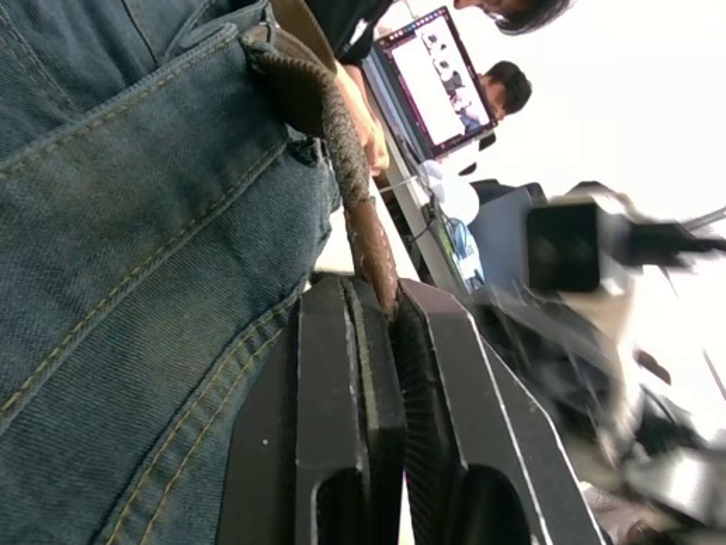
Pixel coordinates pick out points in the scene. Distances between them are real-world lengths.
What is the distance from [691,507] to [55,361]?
237 millimetres

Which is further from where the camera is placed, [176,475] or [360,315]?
[176,475]

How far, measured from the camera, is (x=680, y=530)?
9.04 inches

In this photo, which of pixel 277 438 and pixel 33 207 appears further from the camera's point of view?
pixel 33 207

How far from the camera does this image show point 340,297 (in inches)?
3.13

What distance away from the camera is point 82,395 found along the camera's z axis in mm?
106

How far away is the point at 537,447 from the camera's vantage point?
62 mm

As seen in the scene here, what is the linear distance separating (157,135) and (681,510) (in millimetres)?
238

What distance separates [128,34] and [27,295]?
115 mm

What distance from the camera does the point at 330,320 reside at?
7.4 cm

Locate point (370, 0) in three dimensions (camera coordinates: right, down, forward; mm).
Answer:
(11, -441, 900)

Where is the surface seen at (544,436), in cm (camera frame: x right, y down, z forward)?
(2.0, 1.9, 6.3)

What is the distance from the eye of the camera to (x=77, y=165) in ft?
0.414

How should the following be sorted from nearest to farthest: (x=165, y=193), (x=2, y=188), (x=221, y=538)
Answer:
(x=221, y=538)
(x=2, y=188)
(x=165, y=193)

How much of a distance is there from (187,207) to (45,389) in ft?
0.212

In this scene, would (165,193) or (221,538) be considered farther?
(165,193)

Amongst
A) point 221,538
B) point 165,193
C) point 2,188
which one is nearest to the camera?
point 221,538

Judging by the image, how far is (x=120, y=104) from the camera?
0.466 ft

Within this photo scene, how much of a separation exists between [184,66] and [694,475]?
24.6 centimetres

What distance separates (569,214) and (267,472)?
0.651ft

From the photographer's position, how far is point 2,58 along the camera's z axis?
5.15 inches

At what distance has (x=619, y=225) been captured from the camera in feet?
0.729

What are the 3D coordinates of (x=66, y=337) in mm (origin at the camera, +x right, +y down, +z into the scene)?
(-58, 13, 107)
